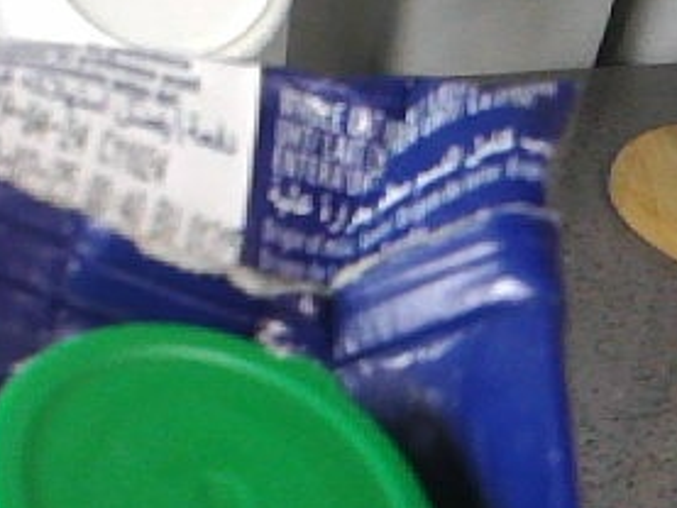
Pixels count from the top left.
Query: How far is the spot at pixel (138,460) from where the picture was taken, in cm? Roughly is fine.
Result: 8 cm.
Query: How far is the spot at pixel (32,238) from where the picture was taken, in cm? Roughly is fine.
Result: 9 cm.
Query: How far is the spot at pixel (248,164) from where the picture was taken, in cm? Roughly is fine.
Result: 10 cm.
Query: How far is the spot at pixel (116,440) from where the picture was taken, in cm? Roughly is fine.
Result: 8 cm.
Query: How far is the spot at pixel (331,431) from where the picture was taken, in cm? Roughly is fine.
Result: 8 cm.
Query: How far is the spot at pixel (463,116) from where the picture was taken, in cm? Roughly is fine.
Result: 10 cm.
